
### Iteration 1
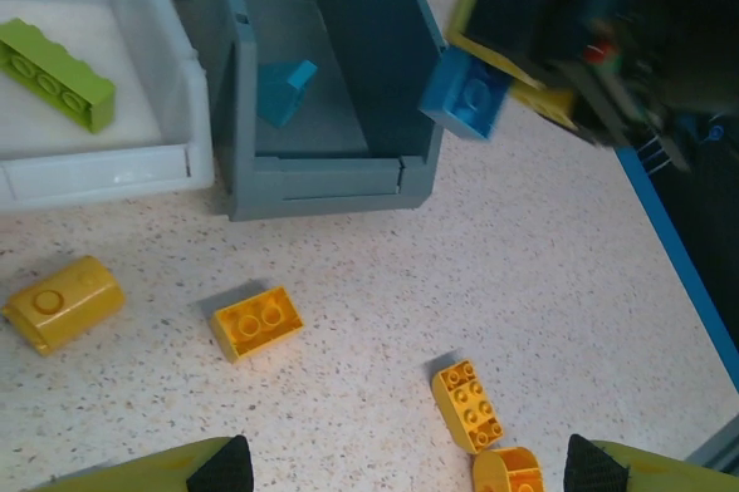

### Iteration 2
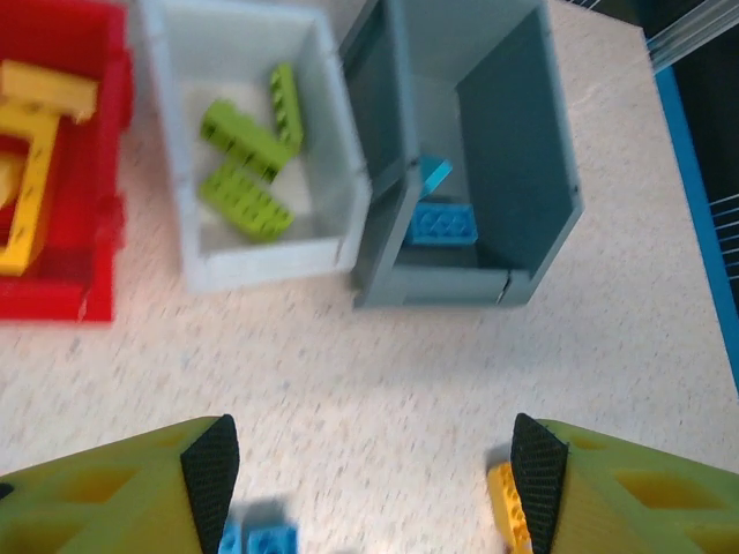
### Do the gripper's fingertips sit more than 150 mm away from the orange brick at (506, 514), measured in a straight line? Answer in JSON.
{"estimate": true}

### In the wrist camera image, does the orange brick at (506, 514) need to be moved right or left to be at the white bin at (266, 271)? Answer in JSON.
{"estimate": "left"}

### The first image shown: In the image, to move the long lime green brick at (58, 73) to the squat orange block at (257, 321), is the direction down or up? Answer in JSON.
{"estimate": "down"}

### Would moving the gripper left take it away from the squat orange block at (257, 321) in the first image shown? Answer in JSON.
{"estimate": false}

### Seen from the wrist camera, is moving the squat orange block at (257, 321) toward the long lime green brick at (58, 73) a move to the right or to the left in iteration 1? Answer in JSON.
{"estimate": "left"}

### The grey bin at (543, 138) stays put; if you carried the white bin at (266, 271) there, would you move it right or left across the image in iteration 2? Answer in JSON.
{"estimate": "right"}

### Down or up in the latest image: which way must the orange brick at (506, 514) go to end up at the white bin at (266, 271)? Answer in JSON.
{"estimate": "up"}

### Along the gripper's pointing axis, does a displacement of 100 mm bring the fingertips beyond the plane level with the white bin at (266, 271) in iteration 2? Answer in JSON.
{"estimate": false}

